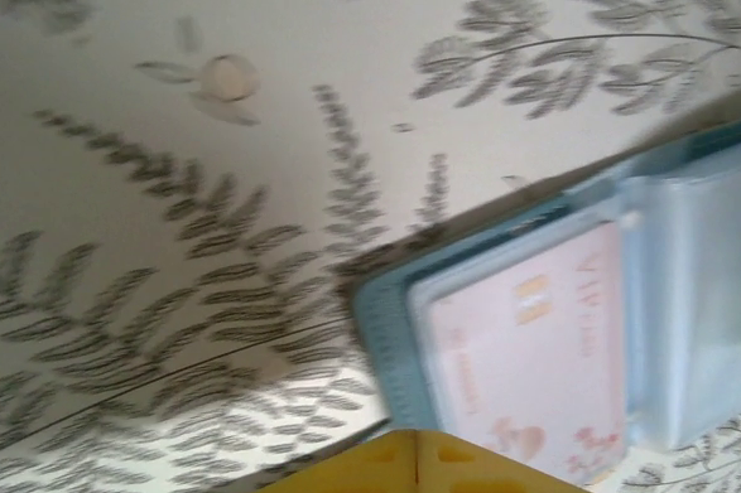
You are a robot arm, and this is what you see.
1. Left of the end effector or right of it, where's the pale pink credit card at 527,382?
Right.
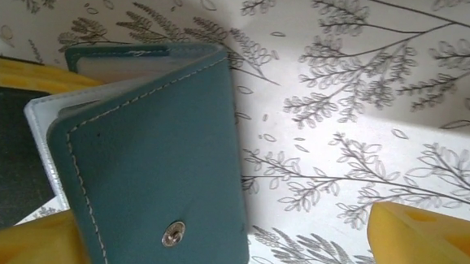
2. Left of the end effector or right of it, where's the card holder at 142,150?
Left.
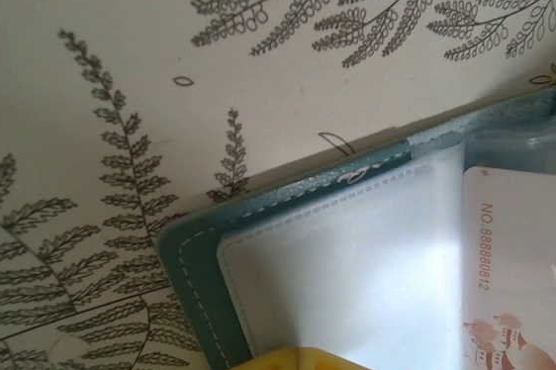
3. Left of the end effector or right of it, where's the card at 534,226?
Right.
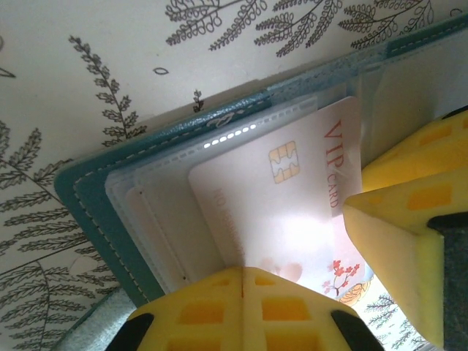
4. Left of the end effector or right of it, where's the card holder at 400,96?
Right.
